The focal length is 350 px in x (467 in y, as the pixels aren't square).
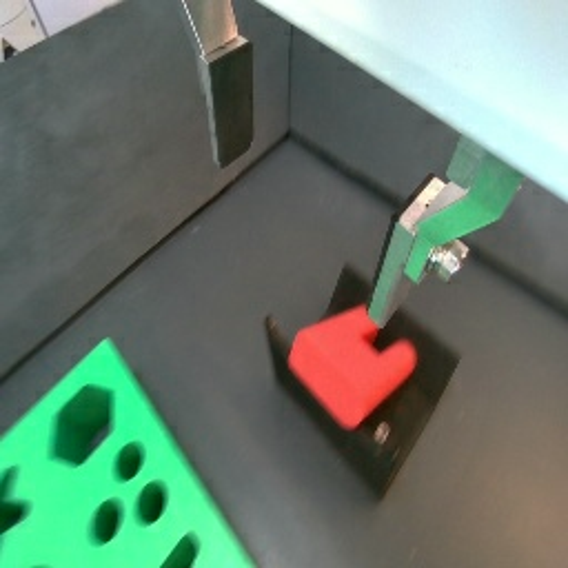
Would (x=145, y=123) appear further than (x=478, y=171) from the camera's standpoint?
Yes

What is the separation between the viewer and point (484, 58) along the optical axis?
61mm

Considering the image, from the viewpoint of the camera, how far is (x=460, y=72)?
0.064 m

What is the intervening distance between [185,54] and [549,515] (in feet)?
1.677

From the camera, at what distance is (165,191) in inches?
17.10

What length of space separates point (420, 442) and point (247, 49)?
0.846ft

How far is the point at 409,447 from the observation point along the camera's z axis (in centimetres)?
28.0

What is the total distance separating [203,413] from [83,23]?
36.0 centimetres

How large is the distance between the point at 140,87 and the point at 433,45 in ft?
1.419

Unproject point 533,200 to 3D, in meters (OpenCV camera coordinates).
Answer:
(0.253, -0.063, 0.339)

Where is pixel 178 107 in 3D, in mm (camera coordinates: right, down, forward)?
(-126, -172, 442)

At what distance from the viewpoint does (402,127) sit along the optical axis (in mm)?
415

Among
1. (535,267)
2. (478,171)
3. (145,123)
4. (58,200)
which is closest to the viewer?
(478,171)

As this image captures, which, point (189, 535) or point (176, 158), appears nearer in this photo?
point (189, 535)

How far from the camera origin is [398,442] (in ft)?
0.928

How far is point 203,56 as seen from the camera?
0.149 metres

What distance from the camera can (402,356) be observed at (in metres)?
0.285

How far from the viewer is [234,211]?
1.489ft

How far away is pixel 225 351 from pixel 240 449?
7.9 cm

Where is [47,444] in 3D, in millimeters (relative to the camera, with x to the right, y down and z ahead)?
(-180, 93, 270)

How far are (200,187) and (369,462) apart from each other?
0.327 m

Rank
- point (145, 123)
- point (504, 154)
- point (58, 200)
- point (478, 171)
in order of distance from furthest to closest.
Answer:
point (145, 123), point (58, 200), point (478, 171), point (504, 154)

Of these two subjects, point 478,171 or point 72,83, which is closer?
point 478,171
